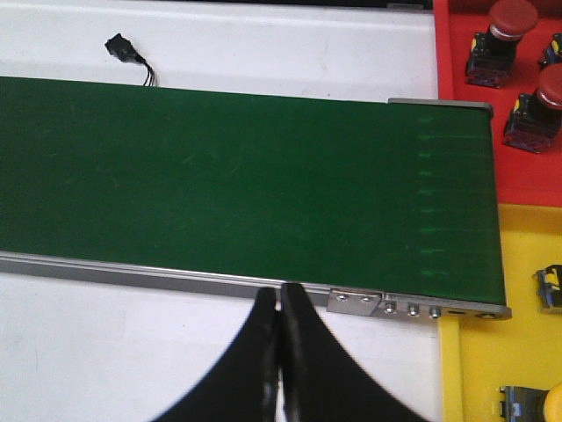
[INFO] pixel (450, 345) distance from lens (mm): 306
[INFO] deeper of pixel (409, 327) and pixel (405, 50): pixel (405, 50)
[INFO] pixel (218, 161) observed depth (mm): 327
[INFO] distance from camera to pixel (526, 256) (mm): 350
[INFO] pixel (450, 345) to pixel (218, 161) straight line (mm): 213
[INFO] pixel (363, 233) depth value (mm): 298
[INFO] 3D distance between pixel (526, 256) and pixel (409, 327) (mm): 112
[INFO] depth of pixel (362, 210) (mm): 305
